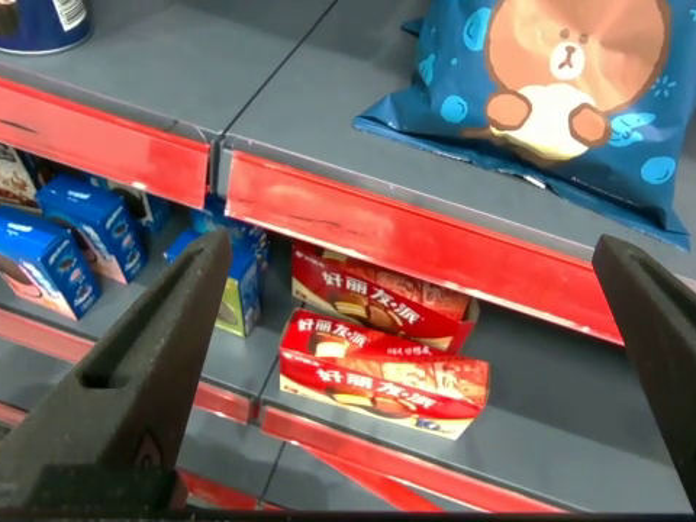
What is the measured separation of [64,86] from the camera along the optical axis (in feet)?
0.965

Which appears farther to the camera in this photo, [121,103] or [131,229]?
[131,229]

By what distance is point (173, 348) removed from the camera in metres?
0.090

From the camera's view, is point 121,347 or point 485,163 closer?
point 121,347

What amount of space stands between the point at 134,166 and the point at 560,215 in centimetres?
25.9

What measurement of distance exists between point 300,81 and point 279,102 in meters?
0.028

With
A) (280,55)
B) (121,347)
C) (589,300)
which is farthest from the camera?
(280,55)

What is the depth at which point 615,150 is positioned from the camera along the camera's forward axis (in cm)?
24.5

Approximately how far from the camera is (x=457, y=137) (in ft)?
0.891

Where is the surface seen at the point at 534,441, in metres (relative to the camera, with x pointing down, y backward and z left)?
(0.238, -0.607, -0.245)

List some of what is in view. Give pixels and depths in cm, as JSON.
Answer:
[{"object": "blue bear-print bag", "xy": [574, 87], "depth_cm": 23.6}]

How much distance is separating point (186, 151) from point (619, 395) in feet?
2.163

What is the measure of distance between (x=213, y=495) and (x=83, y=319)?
1.281 ft

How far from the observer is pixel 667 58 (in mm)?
222

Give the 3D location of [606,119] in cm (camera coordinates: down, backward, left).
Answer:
(-7.4, -23.9, -13.6)

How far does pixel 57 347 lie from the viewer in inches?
25.46

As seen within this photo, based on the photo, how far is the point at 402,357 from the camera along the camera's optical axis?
52.7 cm

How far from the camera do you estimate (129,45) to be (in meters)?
0.326
